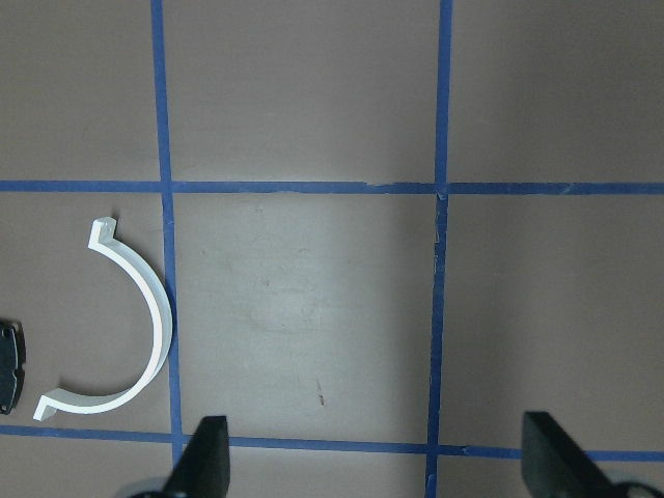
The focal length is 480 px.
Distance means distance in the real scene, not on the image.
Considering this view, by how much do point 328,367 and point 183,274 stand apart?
15.7 centimetres

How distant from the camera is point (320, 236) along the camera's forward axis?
0.421 meters

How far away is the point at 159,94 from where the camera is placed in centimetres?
41.3

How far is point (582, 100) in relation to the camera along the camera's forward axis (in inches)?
15.36

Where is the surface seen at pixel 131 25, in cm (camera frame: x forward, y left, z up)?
(40.6, 17.2, 19.1)

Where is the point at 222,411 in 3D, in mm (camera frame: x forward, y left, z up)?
(452, 105, -151)

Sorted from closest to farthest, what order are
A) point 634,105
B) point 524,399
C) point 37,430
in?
1. point 634,105
2. point 524,399
3. point 37,430

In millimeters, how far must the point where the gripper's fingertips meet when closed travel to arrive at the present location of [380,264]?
266

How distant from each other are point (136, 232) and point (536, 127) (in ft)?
1.170

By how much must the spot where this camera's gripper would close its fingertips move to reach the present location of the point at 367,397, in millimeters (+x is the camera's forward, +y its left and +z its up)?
(280, -18, -77)

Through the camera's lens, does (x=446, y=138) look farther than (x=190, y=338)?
No

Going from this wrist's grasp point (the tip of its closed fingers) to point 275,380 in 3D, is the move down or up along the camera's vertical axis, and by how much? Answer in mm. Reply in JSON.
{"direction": "down", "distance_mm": 62}

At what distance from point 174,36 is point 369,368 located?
0.333 meters

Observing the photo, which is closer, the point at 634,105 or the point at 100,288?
the point at 634,105

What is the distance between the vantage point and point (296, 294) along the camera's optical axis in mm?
430

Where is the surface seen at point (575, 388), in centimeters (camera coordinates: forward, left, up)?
(42.6, -21.3, -12.2)

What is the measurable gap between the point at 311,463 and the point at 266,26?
0.392 meters

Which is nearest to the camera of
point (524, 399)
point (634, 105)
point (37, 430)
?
point (634, 105)

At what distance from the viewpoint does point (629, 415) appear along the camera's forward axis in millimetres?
426

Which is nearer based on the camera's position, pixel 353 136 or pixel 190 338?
pixel 353 136

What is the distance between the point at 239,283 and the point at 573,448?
13.57 inches

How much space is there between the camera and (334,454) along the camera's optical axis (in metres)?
0.450

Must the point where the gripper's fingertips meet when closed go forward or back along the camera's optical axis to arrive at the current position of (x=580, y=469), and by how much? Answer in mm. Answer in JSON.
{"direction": "back", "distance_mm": 48}

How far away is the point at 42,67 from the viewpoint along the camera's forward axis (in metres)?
0.416

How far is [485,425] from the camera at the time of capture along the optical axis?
43.7 centimetres

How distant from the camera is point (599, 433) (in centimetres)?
43.0

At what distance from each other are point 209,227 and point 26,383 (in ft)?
0.788
